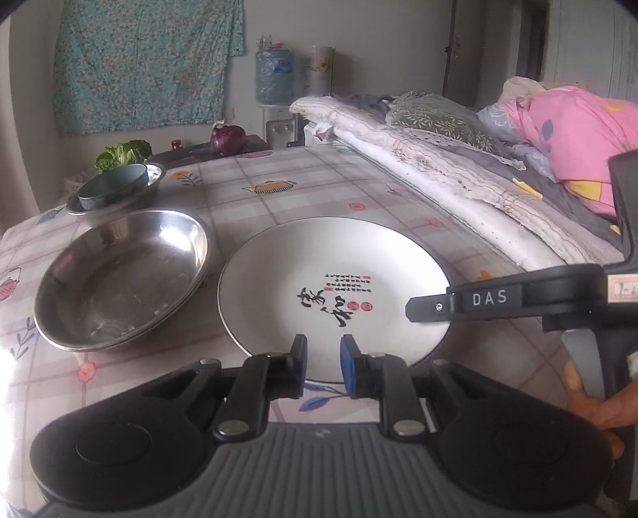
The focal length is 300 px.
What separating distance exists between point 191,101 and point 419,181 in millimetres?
1867

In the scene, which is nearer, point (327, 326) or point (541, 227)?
point (327, 326)

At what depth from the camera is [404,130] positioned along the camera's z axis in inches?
21.28

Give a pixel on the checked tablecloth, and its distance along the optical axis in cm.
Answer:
(359, 183), 45.1 cm

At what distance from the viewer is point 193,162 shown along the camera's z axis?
2.226 feet

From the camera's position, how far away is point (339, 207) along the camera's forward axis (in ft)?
1.27

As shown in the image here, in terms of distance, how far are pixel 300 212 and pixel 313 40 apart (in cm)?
203.0

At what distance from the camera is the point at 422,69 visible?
6.679 ft

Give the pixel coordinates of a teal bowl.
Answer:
(113, 185)

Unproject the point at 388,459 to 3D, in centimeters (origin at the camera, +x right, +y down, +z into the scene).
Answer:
(1.3, 3.7, 5.0)

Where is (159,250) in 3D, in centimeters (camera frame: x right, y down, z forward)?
(-17.6, -2.3, 28.9)

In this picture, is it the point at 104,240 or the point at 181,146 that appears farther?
the point at 181,146

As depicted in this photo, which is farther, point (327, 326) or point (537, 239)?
point (537, 239)

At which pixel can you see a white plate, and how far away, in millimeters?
[319, 259], 278 millimeters

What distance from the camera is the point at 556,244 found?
27.2cm

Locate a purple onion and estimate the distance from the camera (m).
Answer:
[227,140], 0.639 m

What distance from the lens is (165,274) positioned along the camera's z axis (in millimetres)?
268

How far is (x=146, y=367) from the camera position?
0.19 m

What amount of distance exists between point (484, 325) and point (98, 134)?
226.3 cm

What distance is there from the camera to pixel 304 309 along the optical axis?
236mm

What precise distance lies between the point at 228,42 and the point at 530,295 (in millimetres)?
2190
